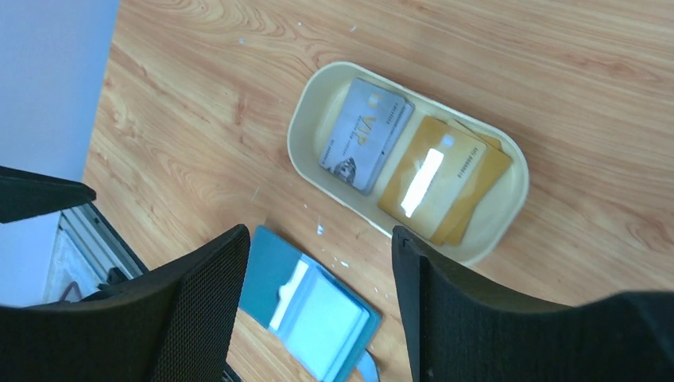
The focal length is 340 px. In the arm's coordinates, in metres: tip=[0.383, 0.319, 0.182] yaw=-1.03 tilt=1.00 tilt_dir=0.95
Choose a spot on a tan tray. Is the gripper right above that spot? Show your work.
Tan tray: at (323, 93)
Going straight down, the gripper lands at: (423, 216)
Gap right in the picture ≈ -0.084 m
Gap up in the picture ≈ 0.107 m
Picture right, in the arm's axes = (cos(yaw), sin(yaw)) = (cos(-1.03), sin(-1.03)) = (0.515, -0.857)
Picture up, in the arm's axes = (-sin(yaw), cos(yaw)) = (0.857, 0.515)
Move = gap right × picture right + gap up × picture up = -0.084 × (0.515, -0.857) + 0.107 × (0.857, 0.515) = (0.048, 0.127) m
Goal = tip + move = (0.383, 0.319) + (0.048, 0.127) = (0.431, 0.446) m
Distance to move = √(0.048² + 0.127²) = 0.136 m
Lined up (within 0.02 m)? 0.136 ≥ 0.02, so no
